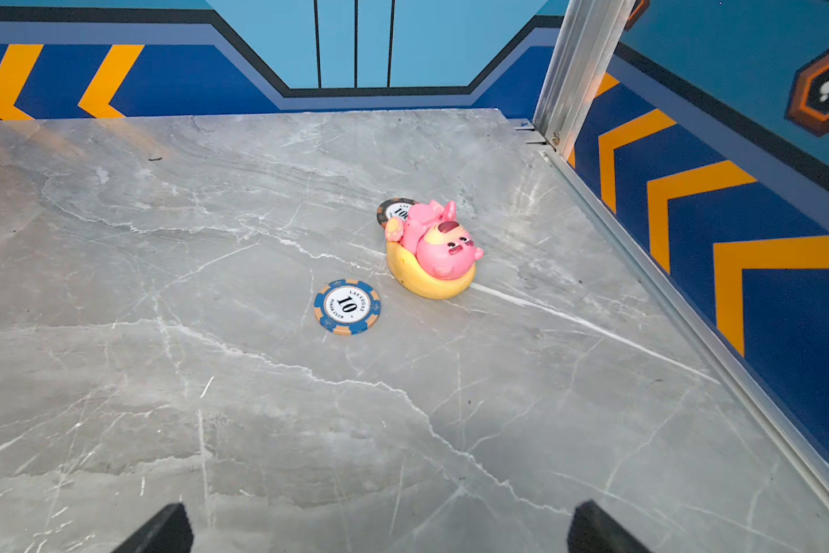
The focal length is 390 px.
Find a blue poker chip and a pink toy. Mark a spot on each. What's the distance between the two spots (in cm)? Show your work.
Blue poker chip: at (347, 304), depth ≈ 23.4 cm
Pink toy: at (432, 235), depth ≈ 22.9 cm
Difference in the image plane ≈ 6.3 cm
Depth difference = 23.4 − 22.9 = 0.5 cm
Total distance = √(difference in the image plane² + depth difference²) = √(6.3² + 0.5²) = 6.3 cm
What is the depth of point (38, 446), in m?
0.17
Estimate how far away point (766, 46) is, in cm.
25.7
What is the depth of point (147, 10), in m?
0.34
